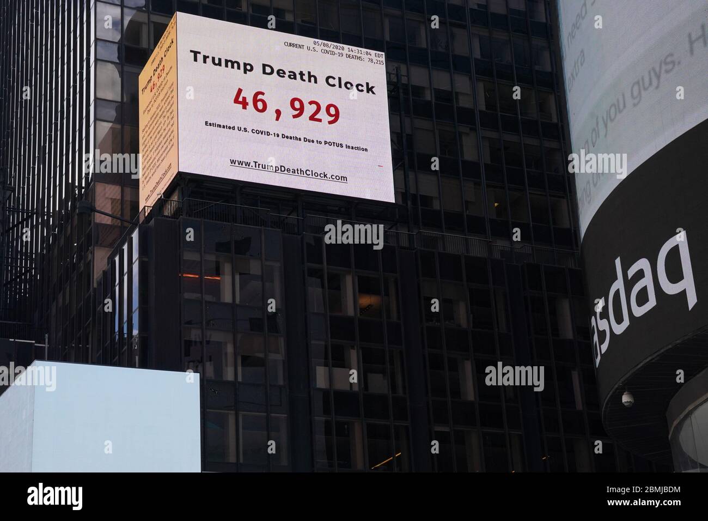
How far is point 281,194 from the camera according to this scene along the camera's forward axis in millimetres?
55031

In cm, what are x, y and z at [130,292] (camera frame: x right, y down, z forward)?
(-1078, 154, 5222)

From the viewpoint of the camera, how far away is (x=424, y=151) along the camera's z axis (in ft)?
225

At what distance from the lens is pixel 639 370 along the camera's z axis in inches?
873

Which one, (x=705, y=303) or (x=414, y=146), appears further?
(x=414, y=146)

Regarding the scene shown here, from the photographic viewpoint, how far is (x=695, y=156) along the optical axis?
20.3 metres

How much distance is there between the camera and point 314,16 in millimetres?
69500

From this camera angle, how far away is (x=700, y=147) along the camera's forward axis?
66.2 feet

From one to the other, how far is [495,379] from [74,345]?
23.9m

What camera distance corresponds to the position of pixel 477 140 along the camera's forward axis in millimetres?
70625

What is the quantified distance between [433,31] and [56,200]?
27.7 metres

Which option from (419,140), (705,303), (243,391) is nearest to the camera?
(705,303)

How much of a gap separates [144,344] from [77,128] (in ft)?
73.2

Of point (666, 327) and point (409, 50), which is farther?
point (409, 50)

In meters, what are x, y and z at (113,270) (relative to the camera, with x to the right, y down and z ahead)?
(-12.36, 0.49, 55.56)

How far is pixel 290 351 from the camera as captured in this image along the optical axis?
169 ft

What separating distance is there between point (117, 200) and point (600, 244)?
42741mm

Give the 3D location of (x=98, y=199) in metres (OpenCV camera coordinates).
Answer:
(-14.61, -3.51, 62.03)

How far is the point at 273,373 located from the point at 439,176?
75.2 ft

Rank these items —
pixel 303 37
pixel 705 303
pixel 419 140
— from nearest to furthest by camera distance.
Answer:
pixel 705 303 → pixel 303 37 → pixel 419 140

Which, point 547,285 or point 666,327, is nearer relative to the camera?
point 666,327

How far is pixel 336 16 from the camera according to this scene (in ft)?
230

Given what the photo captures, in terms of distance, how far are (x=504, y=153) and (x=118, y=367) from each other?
116ft
